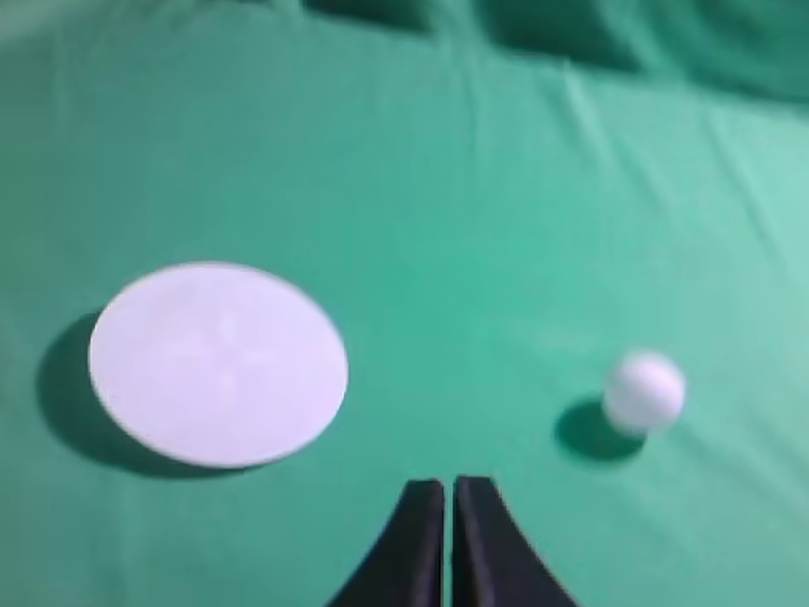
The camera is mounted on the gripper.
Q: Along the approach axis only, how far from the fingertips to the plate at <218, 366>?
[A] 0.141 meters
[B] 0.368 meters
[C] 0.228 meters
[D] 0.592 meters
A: C
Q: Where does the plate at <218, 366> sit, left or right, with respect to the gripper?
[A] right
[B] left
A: B
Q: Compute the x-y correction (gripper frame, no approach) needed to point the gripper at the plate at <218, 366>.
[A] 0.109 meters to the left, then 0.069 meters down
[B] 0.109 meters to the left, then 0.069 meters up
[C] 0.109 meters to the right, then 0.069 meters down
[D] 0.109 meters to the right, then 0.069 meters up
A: A
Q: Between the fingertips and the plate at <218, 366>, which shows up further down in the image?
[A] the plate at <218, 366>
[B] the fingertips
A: B
